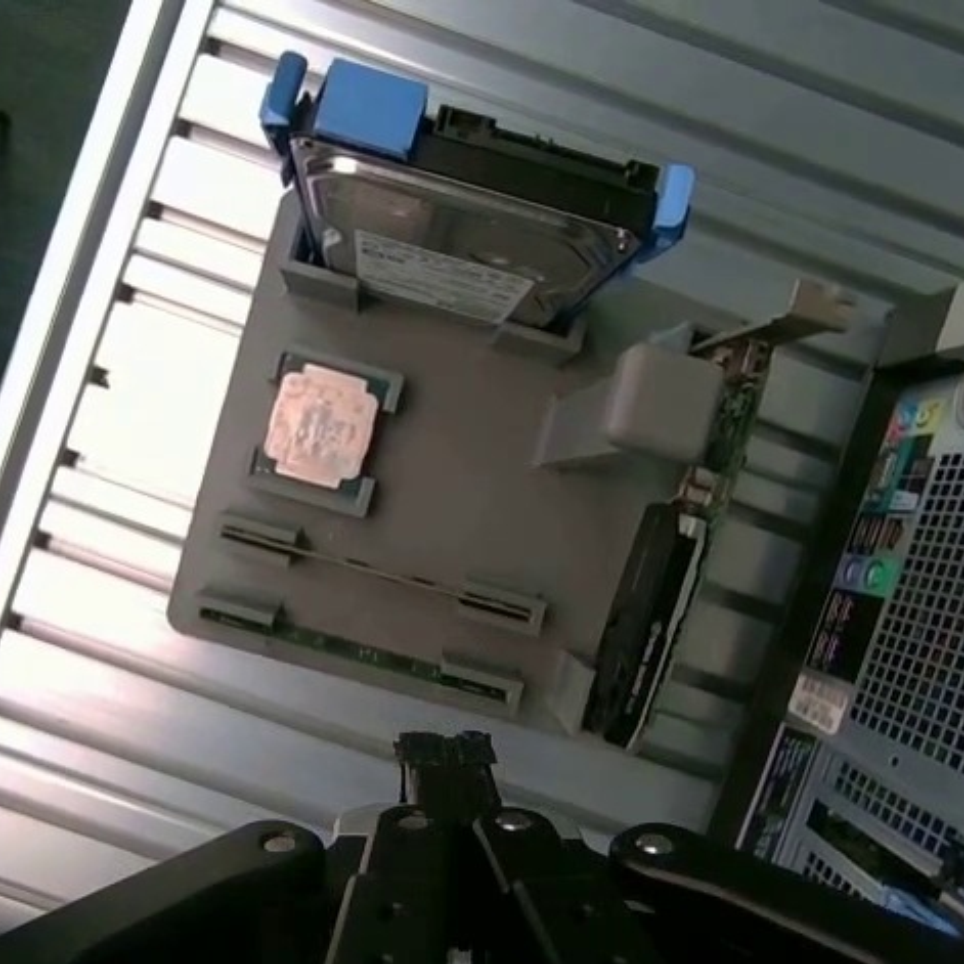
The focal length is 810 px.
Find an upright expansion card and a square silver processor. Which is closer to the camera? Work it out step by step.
Upright expansion card: pixel (647, 615), depth ≈ 29.5 cm
Square silver processor: pixel (324, 424), depth ≈ 34.8 cm
Compare the depths: 29.5 < 34.8
Closer to the camera: upright expansion card
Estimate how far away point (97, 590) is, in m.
0.369
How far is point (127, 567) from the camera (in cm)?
36.9
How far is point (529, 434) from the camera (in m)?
0.362
